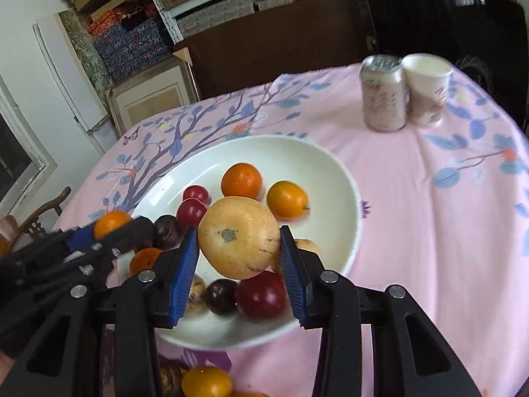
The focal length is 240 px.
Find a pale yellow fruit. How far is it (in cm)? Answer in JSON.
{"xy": [238, 233], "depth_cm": 10.5}
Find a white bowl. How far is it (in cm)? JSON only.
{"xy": [332, 223], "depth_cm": 19.7}
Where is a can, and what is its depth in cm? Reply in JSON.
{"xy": [383, 85], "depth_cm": 23.0}
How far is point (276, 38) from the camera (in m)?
0.91
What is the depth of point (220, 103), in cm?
51.1
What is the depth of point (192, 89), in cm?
109.9
